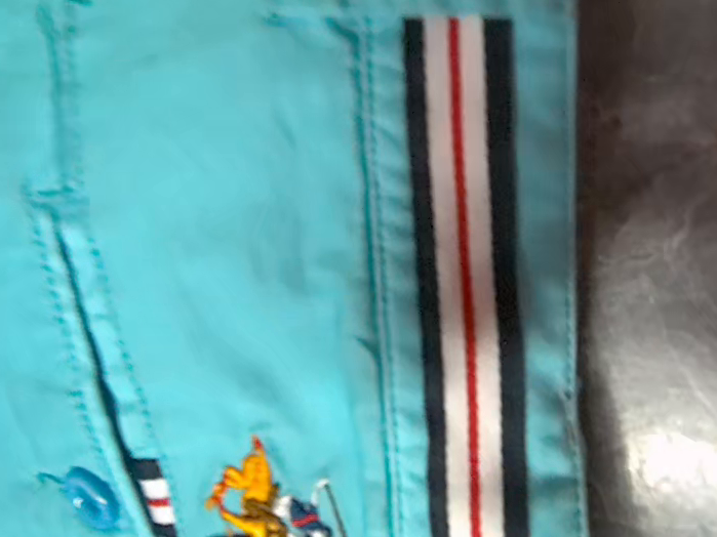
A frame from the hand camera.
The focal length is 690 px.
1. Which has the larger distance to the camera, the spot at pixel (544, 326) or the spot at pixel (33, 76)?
the spot at pixel (33, 76)
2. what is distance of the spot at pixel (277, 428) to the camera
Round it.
16 cm
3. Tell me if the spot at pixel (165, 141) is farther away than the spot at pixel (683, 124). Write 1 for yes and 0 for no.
1
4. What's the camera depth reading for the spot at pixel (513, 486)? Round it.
14 cm
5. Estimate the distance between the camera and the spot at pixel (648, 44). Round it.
13 cm
